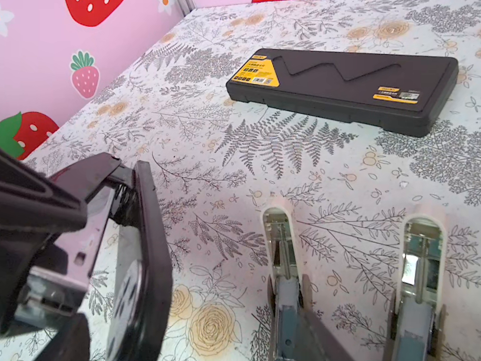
**Tell me how long the long black case near (340, 87) is, end to end.
(A) 38cm
(B) 25cm**
(B) 25cm

**distance camera the long black case near (340, 87)
(A) 21cm
(B) 64cm
(C) 111cm
(D) 37cm**
(D) 37cm

